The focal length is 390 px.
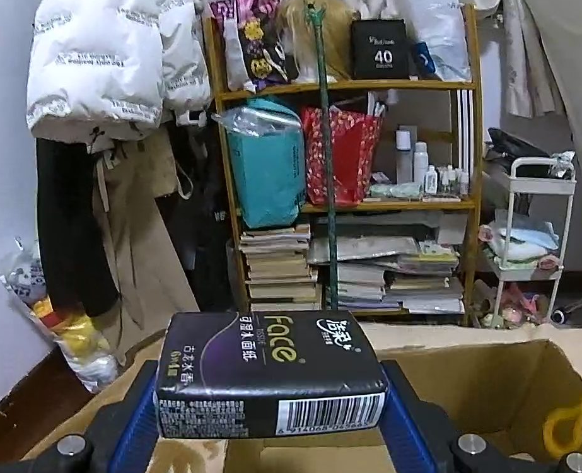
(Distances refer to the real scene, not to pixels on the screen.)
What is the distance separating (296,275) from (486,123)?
816 millimetres

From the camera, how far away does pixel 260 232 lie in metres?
1.060

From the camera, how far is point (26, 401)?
0.896 metres

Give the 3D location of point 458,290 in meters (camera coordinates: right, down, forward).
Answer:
(0.514, 0.157, 1.106)

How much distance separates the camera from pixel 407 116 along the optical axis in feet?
3.881

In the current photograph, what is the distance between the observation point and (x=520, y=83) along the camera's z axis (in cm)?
99.4

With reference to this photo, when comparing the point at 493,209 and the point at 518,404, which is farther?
the point at 493,209

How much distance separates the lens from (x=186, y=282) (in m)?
1.051

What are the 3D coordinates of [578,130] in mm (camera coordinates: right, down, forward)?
(841, -327, 880)

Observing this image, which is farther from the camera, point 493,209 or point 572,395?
point 493,209

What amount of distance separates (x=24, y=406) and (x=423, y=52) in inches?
59.84

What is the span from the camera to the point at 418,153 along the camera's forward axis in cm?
106.3

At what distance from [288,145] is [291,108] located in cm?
12.1

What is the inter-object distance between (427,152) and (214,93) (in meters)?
0.675

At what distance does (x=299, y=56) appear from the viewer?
0.982 meters

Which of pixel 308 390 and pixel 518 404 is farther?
pixel 518 404

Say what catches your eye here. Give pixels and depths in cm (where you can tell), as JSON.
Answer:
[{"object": "open cardboard box", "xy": [560, 391], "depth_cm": 22.7}, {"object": "white cart", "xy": [534, 234], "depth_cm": 91.2}, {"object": "wooden shelf", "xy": [403, 207], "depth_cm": 102.0}, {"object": "yellow clip", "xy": [570, 422]}, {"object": "black tissue pack", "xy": [270, 371], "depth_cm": 10.0}]

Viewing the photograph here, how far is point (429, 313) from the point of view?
1.095 meters
